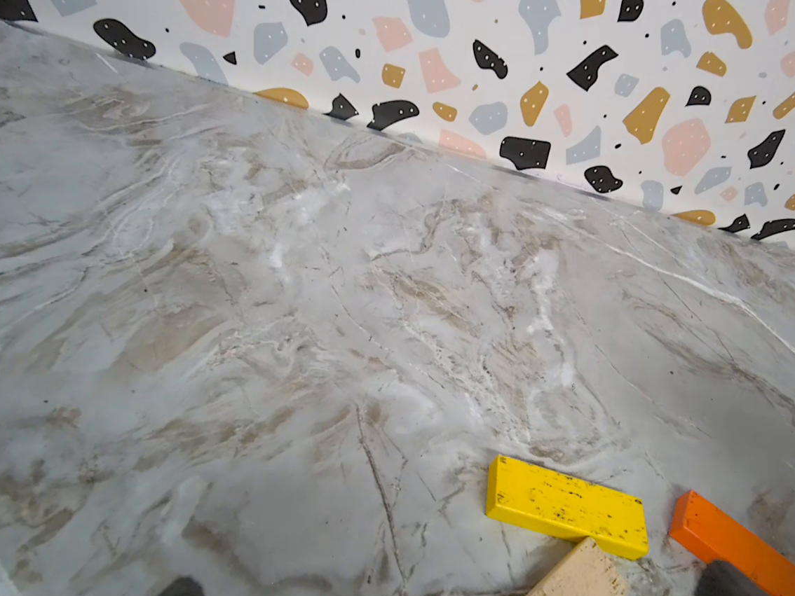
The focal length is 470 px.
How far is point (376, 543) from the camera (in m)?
0.229
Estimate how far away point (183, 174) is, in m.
0.343
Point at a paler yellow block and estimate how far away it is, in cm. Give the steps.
Position in the image: (547, 501)
Endpoints: (488, 484), (646, 531)
Size in the image = √((646 - 488)² + (531 - 484)²) = 165 px
Real size ≈ 9.3 cm
Depth = focal length · real size / size in the image = 470 · 9.3 / 165 = 26.5 cm
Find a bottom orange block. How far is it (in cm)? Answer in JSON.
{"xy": [706, 531], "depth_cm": 27.3}
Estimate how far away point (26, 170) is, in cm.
30.3
